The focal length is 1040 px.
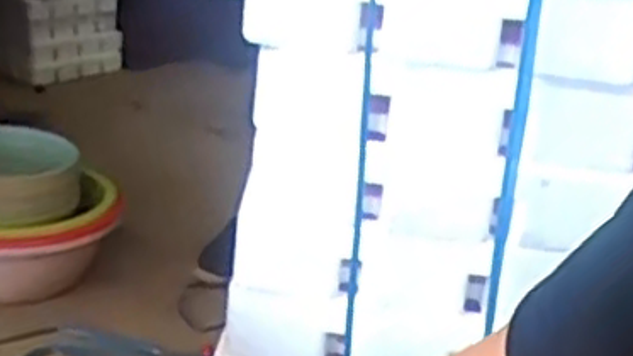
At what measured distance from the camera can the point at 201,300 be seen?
156.9 cm

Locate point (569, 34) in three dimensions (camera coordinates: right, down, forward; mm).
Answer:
(152, -86, 634)

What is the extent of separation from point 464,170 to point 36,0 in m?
1.954

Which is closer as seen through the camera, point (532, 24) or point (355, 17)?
point (532, 24)

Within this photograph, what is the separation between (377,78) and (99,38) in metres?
2.263

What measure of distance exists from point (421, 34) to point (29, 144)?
118.1cm

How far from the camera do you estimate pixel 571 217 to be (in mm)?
715

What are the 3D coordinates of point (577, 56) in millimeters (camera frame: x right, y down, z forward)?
(160, -74, 646)

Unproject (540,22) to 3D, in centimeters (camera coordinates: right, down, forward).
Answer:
(13.1, -9.1, 61.5)

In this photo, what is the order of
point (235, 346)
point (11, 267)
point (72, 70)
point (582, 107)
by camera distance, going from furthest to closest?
point (72, 70) → point (11, 267) → point (235, 346) → point (582, 107)

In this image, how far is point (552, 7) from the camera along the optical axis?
61.8 cm

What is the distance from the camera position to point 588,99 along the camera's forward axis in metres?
0.684

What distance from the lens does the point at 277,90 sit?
28.42 inches

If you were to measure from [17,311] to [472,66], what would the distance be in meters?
1.007

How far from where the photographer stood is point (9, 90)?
234.6cm

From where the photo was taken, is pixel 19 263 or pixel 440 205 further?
pixel 19 263

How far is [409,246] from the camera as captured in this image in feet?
2.332

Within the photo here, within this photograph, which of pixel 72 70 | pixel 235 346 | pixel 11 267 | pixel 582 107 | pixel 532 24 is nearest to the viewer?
pixel 532 24

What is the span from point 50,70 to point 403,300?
2.177m

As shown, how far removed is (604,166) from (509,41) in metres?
0.108

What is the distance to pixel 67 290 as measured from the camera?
1562 mm

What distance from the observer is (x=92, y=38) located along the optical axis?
2.781 metres

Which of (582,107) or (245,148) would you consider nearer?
(582,107)
